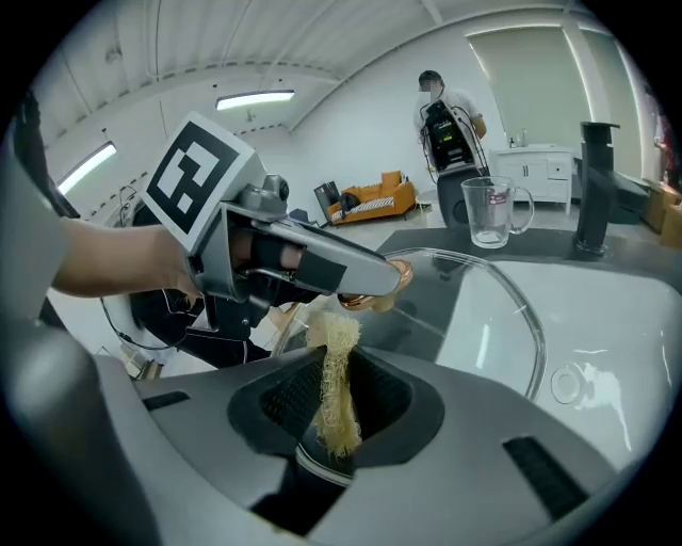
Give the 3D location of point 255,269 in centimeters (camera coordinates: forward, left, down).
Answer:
(10.6, 6.1, 0.0)

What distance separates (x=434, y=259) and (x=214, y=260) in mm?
275

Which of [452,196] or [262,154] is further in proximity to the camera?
[262,154]

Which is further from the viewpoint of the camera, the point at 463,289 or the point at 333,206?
the point at 333,206

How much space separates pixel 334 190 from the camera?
11.723 feet

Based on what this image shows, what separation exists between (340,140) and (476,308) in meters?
3.721

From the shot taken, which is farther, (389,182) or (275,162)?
(275,162)

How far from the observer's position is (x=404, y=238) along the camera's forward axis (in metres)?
0.351

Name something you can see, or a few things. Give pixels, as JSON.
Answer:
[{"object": "knob", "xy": [403, 271]}]

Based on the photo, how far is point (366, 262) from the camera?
10.5 centimetres

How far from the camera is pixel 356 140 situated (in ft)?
8.443

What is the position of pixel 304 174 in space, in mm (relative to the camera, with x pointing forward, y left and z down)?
(3681, 935, -2417)

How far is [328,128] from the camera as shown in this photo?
8.806 ft

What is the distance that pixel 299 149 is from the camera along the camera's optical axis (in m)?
3.433

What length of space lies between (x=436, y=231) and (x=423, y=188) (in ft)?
9.176

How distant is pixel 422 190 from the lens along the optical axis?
2.489 metres

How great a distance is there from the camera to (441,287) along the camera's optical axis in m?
0.189

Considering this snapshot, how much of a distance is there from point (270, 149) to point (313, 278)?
14.698 feet
